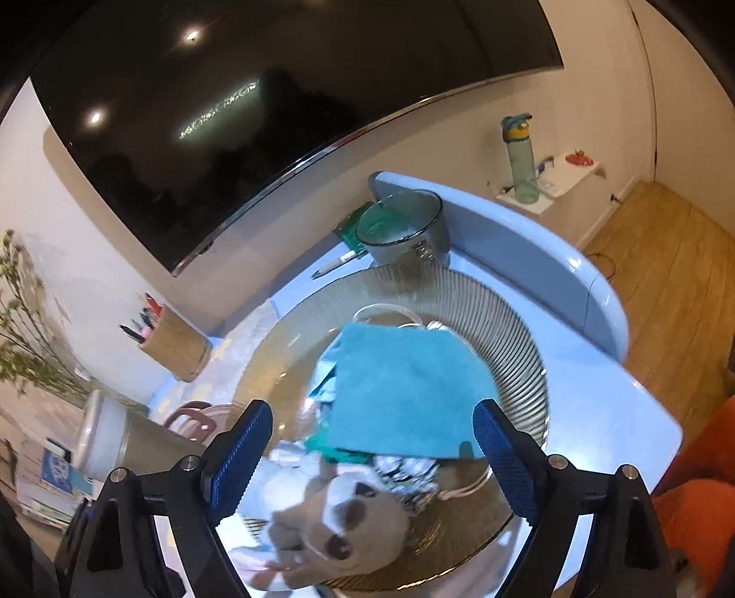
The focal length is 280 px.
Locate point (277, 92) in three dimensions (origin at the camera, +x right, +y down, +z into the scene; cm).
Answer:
(-11.7, -29.7, 25.3)

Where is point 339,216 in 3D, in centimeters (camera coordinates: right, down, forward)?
(-5.8, -20.9, 50.8)

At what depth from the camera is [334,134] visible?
1.057 ft

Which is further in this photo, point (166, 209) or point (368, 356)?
point (166, 209)

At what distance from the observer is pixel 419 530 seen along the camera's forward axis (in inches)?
6.68

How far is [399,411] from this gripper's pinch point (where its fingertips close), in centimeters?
6.8

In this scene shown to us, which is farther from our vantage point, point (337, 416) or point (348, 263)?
point (348, 263)

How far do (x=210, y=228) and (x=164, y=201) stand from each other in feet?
0.257

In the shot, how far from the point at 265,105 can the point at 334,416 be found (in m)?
0.365

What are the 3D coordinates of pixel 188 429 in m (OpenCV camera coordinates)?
(-0.190, 0.108, 0.239)

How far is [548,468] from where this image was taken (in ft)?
0.210

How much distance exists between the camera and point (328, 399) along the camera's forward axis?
225 millimetres

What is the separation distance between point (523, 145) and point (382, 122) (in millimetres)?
367

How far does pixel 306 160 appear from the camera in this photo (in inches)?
12.94

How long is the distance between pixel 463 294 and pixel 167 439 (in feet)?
0.913

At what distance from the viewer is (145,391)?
49.0 cm

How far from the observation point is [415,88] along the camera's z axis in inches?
12.51

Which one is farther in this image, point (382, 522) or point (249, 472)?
point (382, 522)

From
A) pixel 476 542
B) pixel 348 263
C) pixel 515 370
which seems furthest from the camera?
pixel 348 263

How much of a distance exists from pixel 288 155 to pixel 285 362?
266mm

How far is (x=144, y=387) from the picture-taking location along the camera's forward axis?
1.588ft

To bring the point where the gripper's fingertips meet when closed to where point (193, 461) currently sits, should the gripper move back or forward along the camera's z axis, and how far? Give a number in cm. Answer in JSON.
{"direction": "back", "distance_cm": 6.2}

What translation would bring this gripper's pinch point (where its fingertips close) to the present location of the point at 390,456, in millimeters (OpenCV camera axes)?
(13, 55, 57)

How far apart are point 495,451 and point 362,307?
0.787 feet

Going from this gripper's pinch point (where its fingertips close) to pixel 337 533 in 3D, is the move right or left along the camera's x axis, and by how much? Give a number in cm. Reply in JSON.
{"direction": "left", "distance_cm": 2.0}

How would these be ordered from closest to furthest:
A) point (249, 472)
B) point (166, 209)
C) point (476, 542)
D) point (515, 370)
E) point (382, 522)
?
point (249, 472)
point (476, 542)
point (382, 522)
point (515, 370)
point (166, 209)

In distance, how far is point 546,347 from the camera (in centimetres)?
22.8
